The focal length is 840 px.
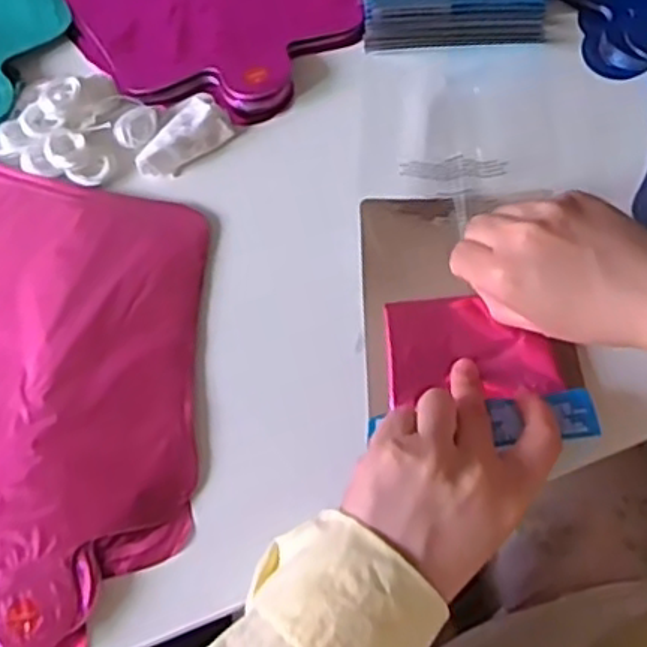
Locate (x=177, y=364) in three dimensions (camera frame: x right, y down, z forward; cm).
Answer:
(-7.9, 2.0, 47.3)

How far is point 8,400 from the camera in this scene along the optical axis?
0.468 meters

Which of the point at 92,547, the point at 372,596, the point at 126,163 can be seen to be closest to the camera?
the point at 372,596

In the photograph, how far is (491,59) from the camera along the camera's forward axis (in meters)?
0.514

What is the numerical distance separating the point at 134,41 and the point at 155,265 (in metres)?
0.162

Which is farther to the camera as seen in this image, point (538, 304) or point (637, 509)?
point (637, 509)

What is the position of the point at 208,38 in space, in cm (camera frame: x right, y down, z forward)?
(-7.5, -18.7, 53.2)

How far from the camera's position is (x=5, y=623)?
1.420 feet

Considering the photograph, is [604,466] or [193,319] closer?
[193,319]

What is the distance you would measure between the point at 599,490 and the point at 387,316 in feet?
0.650

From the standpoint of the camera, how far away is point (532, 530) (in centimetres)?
57.0

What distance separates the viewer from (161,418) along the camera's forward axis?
463 mm

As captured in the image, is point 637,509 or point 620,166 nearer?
point 620,166

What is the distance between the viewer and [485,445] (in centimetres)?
40.1

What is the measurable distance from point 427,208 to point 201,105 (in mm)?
156

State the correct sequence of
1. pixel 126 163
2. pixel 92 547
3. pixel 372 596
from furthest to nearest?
pixel 126 163
pixel 92 547
pixel 372 596

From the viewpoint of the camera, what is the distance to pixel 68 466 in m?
0.454

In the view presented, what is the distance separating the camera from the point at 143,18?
0.546 metres

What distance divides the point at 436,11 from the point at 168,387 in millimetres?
280

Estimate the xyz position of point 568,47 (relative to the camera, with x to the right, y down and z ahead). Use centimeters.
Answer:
(16.0, -17.9, 51.7)

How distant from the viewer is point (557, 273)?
0.386 m

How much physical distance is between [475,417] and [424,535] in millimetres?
64

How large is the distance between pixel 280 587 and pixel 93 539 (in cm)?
11.2
